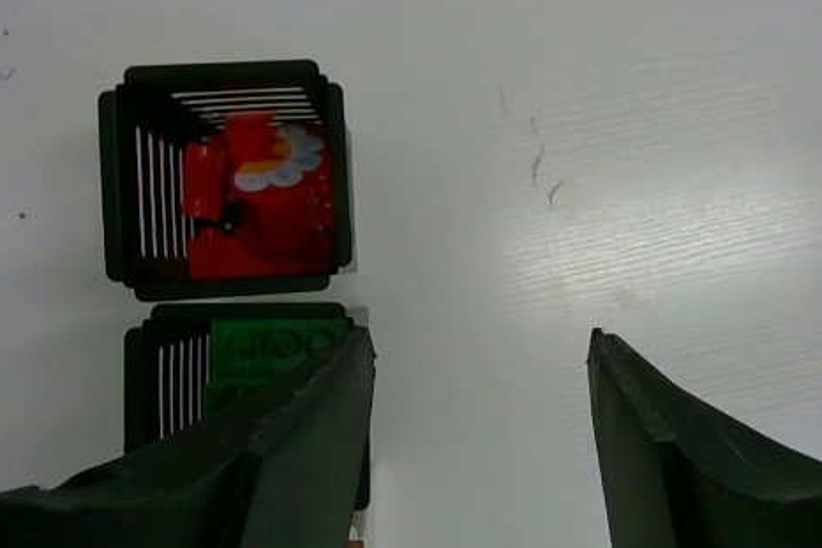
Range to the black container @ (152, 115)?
275 millimetres

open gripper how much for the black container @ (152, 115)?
85 millimetres

